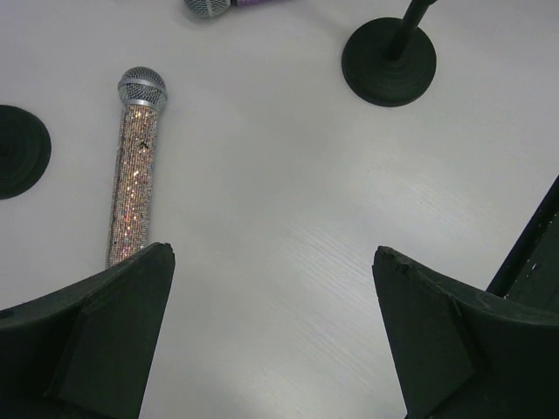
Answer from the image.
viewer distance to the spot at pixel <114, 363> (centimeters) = 9.6
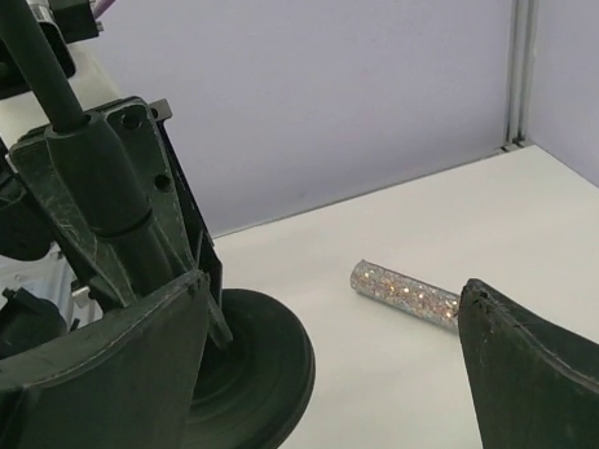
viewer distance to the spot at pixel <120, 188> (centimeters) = 18.9
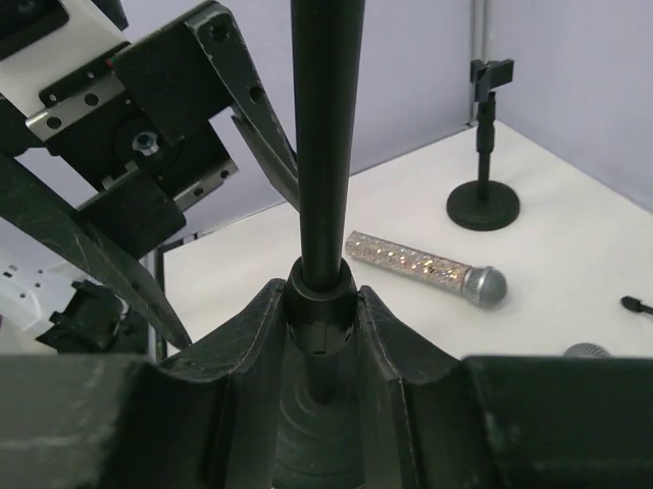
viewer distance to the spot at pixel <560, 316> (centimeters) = 47.2
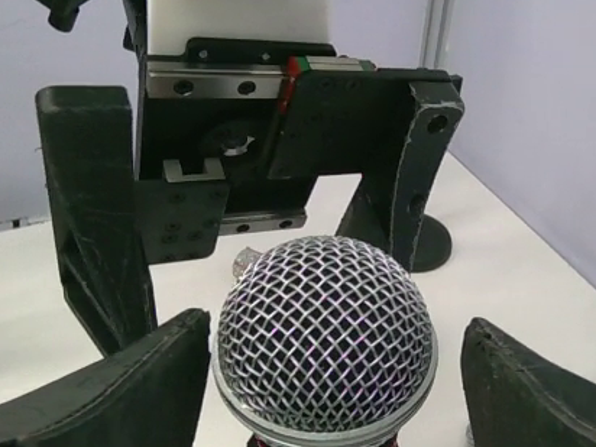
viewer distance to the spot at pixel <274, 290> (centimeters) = 12.3
